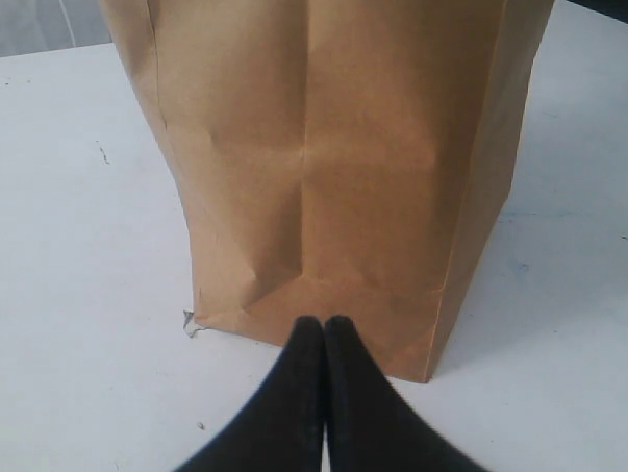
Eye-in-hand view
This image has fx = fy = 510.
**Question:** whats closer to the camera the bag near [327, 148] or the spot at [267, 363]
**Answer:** The bag near [327, 148].

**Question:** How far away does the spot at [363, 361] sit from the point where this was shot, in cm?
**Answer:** About 9.4 cm.

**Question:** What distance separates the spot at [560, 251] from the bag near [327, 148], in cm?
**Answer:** About 24.2 cm.

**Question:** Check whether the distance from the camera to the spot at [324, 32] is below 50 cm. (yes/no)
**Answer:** Yes.

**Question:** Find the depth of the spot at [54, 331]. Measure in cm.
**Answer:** About 31.8 cm.

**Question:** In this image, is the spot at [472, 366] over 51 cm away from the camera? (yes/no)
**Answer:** No.

